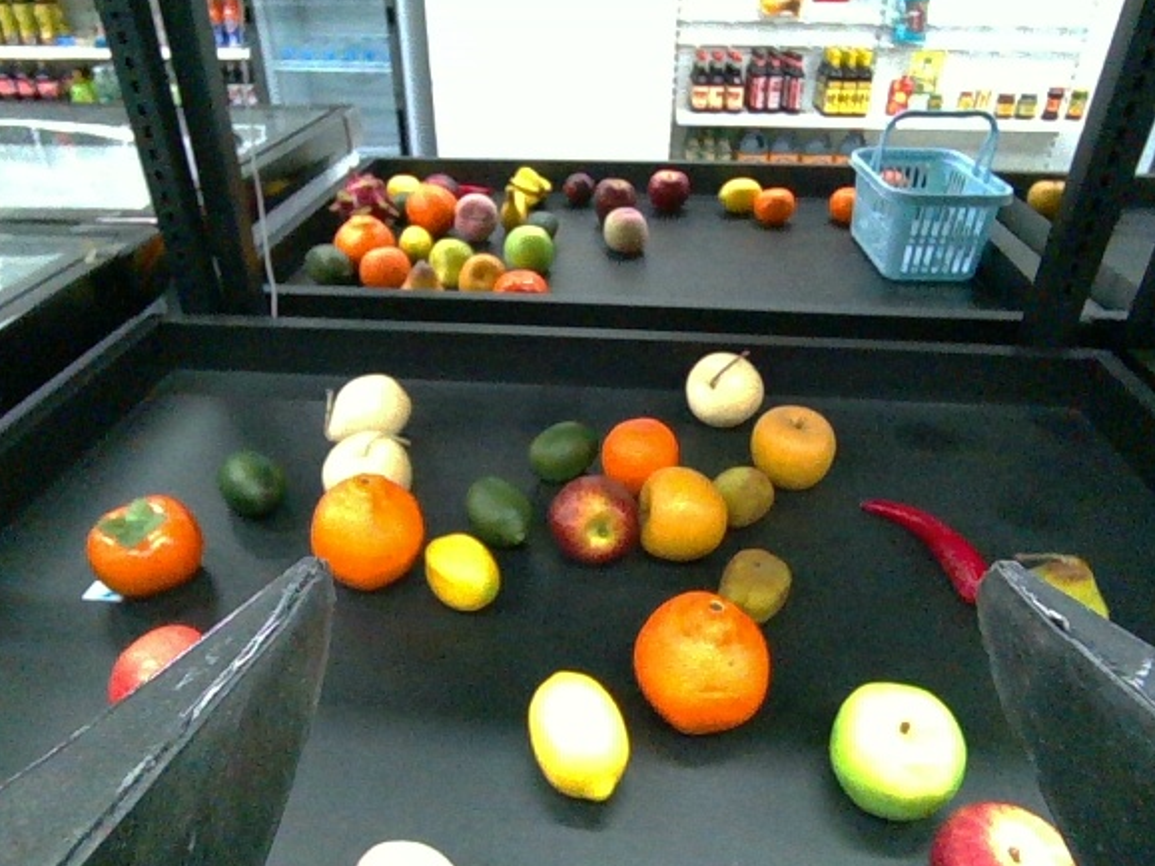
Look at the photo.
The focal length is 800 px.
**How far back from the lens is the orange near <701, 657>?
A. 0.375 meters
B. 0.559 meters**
B

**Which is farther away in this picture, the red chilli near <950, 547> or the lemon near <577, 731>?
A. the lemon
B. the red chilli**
B

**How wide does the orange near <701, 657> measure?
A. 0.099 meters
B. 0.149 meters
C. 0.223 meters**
A

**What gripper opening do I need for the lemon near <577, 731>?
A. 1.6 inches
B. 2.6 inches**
B

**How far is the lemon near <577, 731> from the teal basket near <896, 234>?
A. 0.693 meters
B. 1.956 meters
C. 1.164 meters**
C

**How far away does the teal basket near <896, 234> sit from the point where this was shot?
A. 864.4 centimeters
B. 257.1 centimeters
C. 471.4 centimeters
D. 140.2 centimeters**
D

